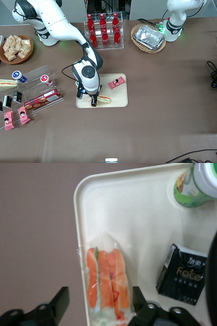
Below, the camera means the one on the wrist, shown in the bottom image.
side offset from the gripper to the black packet at pixel x=183, y=278 - Right: 4.2 inches.
the black packet at pixel x=183, y=278 camera range - 6.7 inches.
Wrist camera up/down from the tool axis toward the tray at pixel x=135, y=224 - Up.
